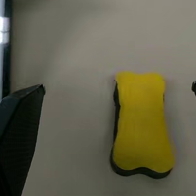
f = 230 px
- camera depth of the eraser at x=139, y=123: 15 cm
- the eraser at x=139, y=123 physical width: 3 cm
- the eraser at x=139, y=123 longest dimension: 7 cm
